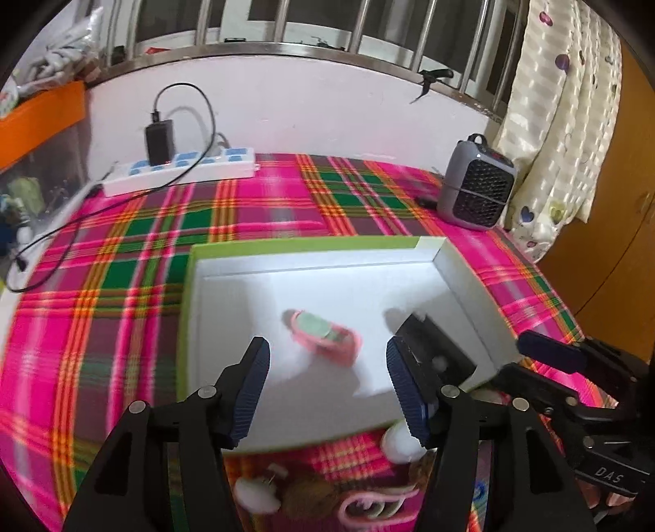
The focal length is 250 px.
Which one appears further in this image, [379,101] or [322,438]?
[379,101]

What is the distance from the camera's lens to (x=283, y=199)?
0.311m

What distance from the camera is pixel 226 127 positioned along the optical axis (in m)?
0.370

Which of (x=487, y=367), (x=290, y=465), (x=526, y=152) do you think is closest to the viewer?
(x=290, y=465)

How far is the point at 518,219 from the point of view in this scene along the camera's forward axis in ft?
1.843

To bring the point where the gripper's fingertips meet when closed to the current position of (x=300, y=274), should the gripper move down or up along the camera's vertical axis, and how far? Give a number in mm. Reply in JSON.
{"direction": "up", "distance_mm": 38}

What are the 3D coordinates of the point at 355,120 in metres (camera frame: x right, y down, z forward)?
(0.056, -0.310, 0.425)

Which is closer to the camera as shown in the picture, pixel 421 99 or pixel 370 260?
pixel 370 260

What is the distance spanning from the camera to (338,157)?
1.537ft

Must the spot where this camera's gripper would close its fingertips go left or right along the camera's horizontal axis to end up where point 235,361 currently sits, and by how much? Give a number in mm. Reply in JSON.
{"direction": "left", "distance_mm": 61}

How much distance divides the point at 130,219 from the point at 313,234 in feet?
0.772

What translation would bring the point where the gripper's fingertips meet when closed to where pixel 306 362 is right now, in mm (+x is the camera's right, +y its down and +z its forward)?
(-14, 23, 34)

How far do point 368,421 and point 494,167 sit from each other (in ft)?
1.146

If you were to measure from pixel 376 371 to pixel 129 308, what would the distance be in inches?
8.04

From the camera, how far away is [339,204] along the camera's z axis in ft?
1.072

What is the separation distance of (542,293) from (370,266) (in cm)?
29.3

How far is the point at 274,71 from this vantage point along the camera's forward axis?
1.049 feet

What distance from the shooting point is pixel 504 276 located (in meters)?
0.285

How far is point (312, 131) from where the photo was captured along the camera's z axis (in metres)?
0.423

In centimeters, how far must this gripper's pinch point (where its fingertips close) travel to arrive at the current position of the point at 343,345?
3.1

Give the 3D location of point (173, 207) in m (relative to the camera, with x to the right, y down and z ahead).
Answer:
(-0.193, -0.089, 0.266)

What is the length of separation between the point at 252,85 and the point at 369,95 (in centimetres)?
22.0

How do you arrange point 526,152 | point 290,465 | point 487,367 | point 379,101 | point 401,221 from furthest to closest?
point 526,152 → point 379,101 → point 401,221 → point 487,367 → point 290,465

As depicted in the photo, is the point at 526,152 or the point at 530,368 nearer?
the point at 530,368

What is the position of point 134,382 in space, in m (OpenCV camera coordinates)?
(-0.133, 0.072, 0.124)

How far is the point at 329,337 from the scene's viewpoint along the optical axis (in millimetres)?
160

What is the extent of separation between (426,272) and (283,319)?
15.8 cm
